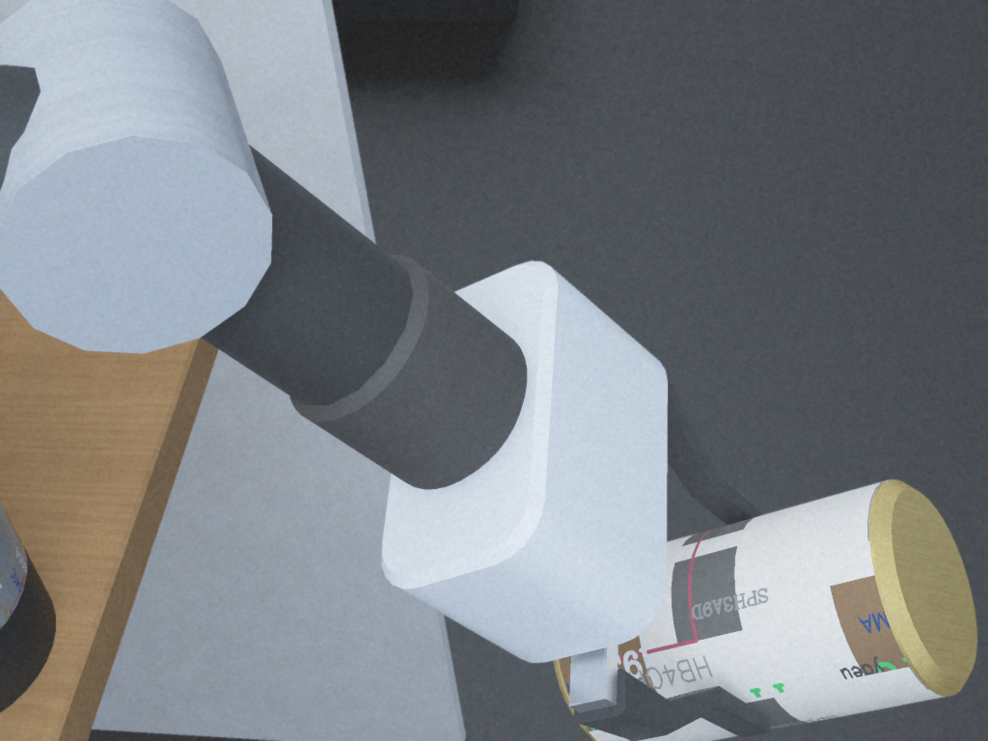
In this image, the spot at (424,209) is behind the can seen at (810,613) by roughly 1.81 metres.
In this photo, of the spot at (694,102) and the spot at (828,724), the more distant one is the spot at (694,102).
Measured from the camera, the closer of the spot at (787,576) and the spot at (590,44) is the spot at (787,576).
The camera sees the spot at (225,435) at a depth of 1.24 metres.
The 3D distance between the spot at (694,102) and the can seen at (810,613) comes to 2.02 metres.
